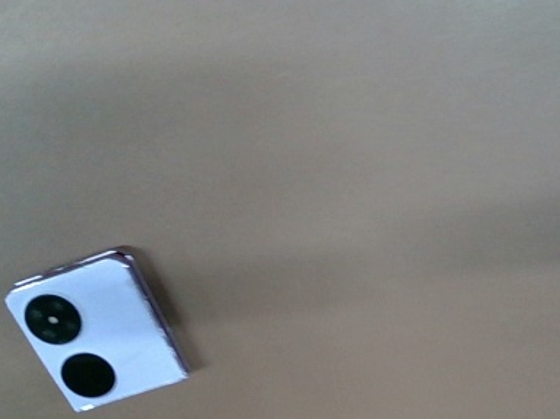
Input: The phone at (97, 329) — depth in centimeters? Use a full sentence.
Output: The camera's distance to the phone at (97, 329) comes out to 31.2 centimetres.
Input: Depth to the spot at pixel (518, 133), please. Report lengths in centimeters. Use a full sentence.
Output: Seen from the camera, the spot at pixel (518, 133) lies at a depth of 28.4 centimetres.
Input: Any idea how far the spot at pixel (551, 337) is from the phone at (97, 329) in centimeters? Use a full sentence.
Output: A string stretched from the spot at pixel (551, 337) to the phone at (97, 329) would measure 26.1 centimetres.
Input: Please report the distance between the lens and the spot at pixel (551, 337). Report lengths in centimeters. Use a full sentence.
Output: The z-distance from the camera to the spot at pixel (551, 337) is 31.9 centimetres.
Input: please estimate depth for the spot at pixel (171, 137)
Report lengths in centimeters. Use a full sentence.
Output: Relative to the camera, the spot at pixel (171, 137) sits at a depth of 29.4 centimetres.
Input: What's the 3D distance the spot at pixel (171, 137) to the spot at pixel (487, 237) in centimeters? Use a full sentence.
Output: The vector from the spot at pixel (171, 137) to the spot at pixel (487, 237) has a length of 17.5 centimetres.
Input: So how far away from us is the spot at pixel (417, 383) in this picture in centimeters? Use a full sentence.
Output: From the lens, the spot at pixel (417, 383) is about 33.4 centimetres away.
